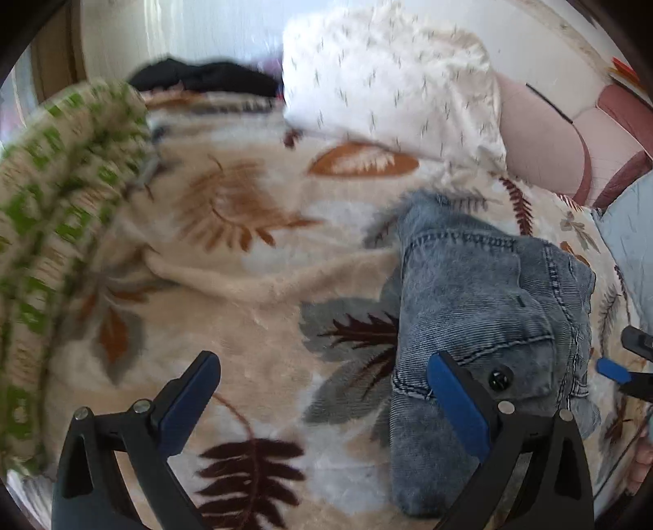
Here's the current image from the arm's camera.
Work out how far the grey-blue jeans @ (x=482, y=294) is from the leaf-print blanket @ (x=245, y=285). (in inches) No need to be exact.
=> Around 6 inches.
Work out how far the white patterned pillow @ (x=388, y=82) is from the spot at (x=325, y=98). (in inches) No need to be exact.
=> Around 4 inches.
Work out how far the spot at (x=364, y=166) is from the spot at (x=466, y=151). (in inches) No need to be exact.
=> Around 7 inches.
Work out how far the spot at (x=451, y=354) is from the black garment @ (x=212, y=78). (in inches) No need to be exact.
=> Around 20 inches.
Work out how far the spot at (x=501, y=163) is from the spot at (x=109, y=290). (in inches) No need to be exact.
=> Around 21 inches.
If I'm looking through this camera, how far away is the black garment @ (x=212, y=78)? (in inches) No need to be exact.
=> Around 12 inches.
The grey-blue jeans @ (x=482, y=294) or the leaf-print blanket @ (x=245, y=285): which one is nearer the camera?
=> The grey-blue jeans.
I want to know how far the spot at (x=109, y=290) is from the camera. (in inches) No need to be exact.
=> Around 6 inches.
